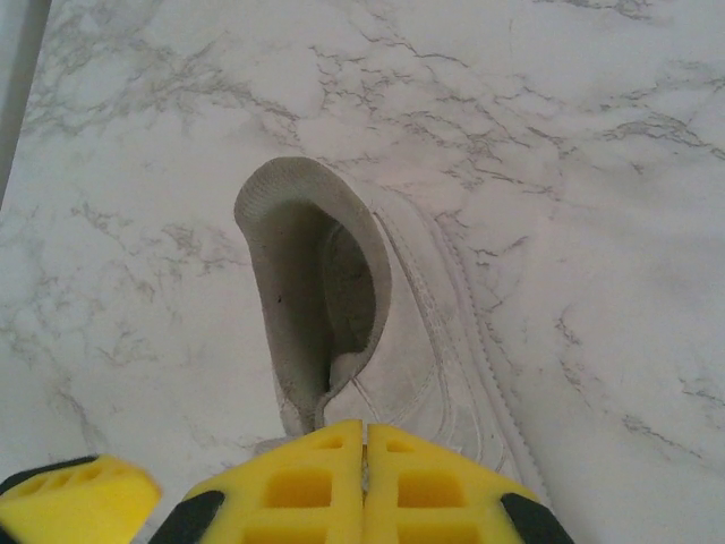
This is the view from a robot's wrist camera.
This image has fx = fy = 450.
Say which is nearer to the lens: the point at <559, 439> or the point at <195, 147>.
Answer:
The point at <559, 439>
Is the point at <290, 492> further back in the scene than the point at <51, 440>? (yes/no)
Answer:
No
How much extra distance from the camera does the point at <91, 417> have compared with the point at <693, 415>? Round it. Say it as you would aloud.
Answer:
Seven inches
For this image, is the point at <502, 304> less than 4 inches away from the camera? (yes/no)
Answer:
No
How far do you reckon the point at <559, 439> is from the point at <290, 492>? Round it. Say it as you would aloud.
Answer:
Seven inches
